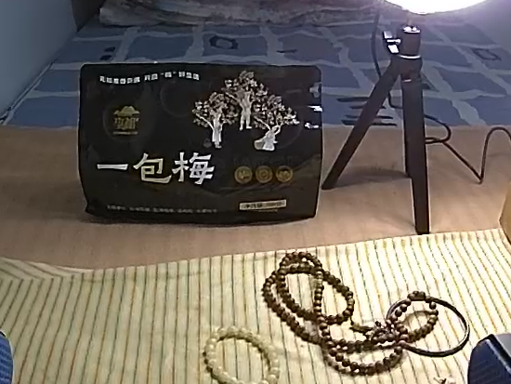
Quick check: width of the bag at [177, 142] in cm? Roughly is fine.
Answer:
The width of the bag at [177, 142] is 15cm.
